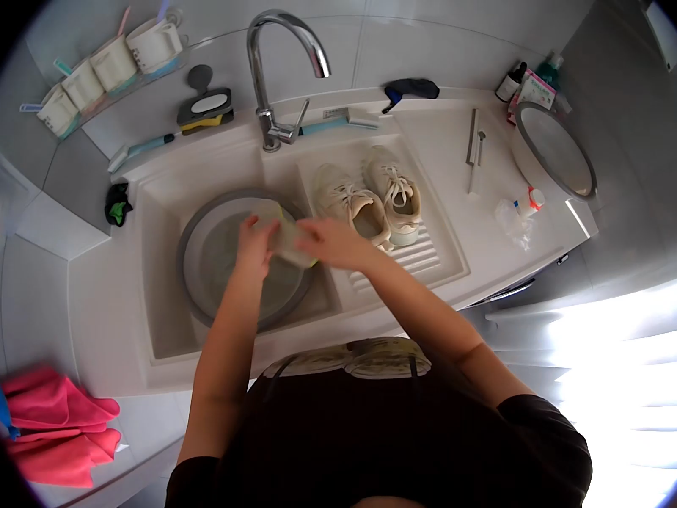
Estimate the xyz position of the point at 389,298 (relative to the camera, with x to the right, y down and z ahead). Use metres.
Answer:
(0.069, 0.061, 0.348)

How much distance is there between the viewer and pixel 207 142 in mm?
569

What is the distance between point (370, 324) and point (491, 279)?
317 mm

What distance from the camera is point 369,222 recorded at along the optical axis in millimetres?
552

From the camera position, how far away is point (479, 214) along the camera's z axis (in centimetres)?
56.8

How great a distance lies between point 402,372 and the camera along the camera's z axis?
217 mm

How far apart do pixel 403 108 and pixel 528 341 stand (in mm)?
1201

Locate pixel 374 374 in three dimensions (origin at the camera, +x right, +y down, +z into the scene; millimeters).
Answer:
(33, 110, 219)

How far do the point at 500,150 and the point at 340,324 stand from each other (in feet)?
2.284

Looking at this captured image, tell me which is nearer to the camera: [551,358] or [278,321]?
[278,321]

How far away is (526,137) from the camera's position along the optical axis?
51.6cm

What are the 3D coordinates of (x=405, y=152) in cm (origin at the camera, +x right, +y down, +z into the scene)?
(17.2, -26.5, 62.5)

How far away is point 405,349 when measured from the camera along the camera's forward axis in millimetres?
245

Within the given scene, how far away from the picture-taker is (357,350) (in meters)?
0.252

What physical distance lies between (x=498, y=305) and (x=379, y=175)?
1.362 m

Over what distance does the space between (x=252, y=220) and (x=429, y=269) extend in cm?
40.0

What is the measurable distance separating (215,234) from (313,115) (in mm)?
430

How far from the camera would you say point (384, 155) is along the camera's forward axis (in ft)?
1.926

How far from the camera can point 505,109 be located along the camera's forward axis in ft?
2.331
